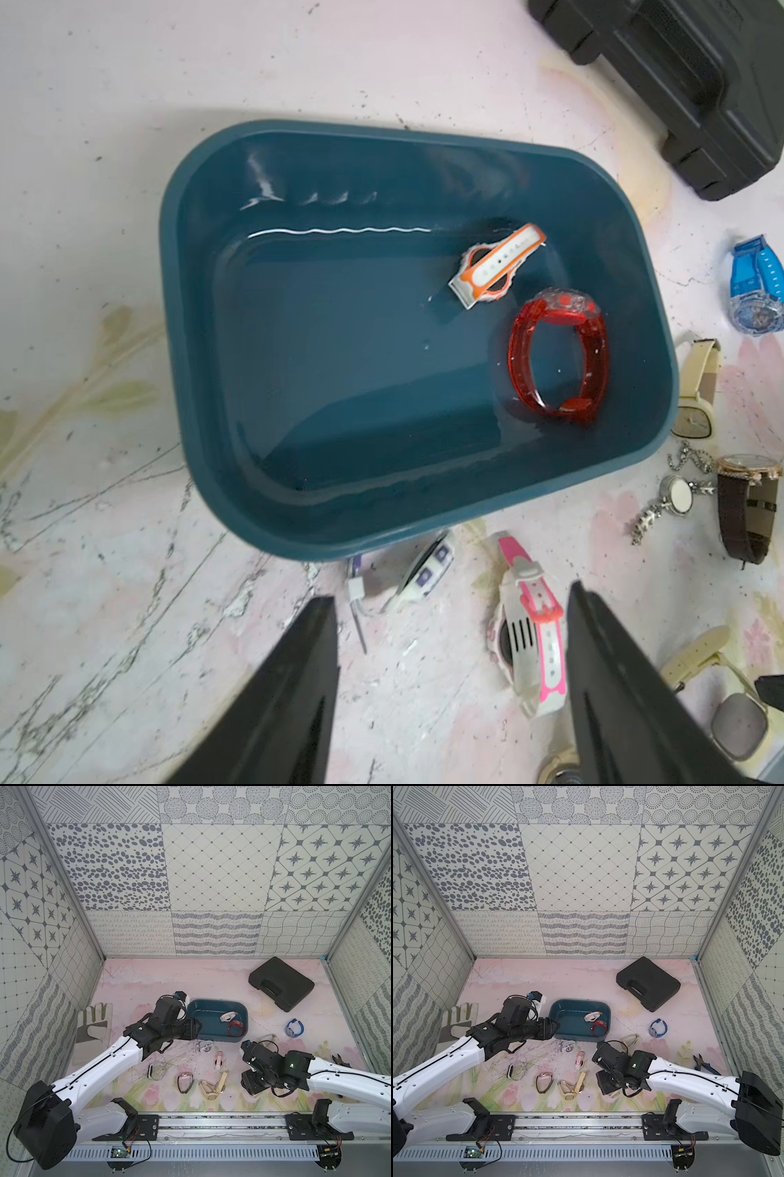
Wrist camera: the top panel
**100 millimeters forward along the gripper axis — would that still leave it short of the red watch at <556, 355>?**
Yes

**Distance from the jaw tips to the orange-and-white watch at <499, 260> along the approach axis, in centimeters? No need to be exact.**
19 centimeters

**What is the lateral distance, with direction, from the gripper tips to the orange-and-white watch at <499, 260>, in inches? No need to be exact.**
Right by 1 inch

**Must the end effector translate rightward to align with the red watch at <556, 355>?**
Yes

